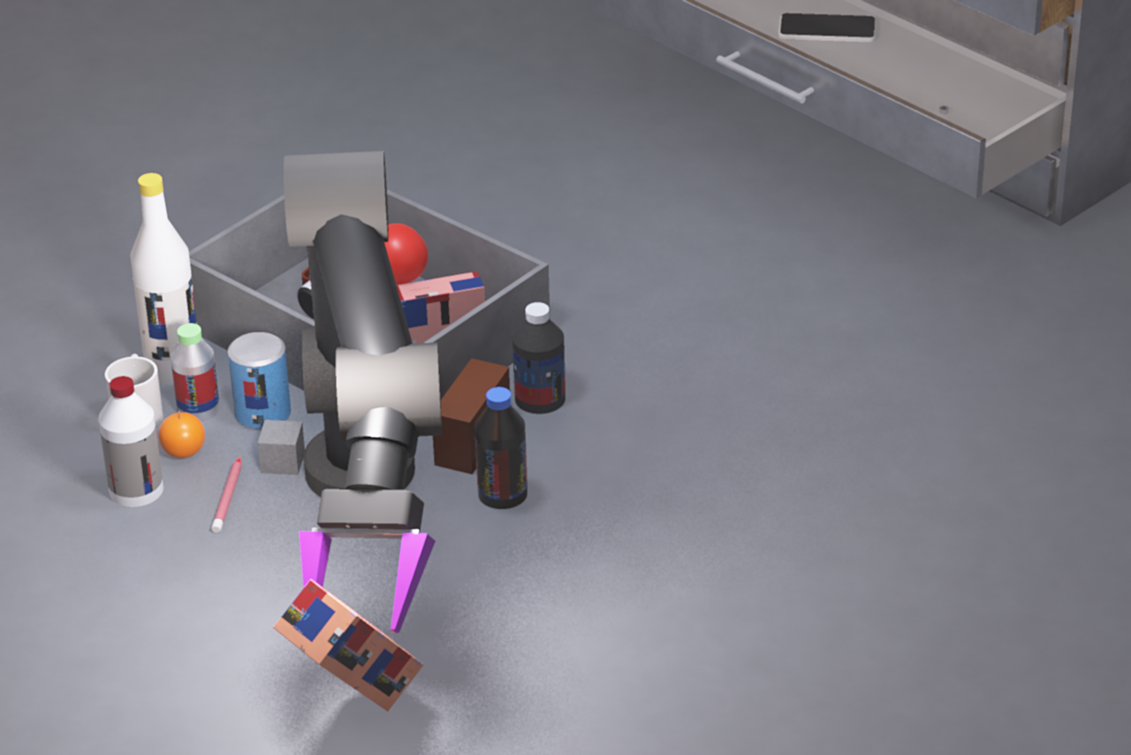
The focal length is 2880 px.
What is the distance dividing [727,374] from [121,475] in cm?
81.9

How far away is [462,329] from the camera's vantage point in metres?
3.755

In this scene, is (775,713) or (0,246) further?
(0,246)

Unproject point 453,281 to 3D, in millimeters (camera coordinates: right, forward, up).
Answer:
(-151, 3873, 129)

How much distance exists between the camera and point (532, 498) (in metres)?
3.644

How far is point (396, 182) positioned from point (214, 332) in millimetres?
462

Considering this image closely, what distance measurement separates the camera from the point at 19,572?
3546 millimetres

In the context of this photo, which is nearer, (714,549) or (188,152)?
(714,549)

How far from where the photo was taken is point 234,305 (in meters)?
3.850

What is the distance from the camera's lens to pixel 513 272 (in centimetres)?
389.8

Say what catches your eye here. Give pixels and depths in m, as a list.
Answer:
- block (466, 414): 3.649 m
- bottle (160, 279): 3.752 m

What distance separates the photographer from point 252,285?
157.99 inches

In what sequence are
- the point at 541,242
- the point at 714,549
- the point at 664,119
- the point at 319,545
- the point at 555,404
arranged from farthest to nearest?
the point at 664,119 → the point at 541,242 → the point at 555,404 → the point at 714,549 → the point at 319,545

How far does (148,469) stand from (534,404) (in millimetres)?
515

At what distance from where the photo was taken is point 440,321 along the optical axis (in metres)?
3.874

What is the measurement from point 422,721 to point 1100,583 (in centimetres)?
84.4

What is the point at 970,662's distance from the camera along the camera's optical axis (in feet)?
11.088

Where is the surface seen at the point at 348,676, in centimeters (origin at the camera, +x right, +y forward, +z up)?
(-24.0, 318.8, -33.2)
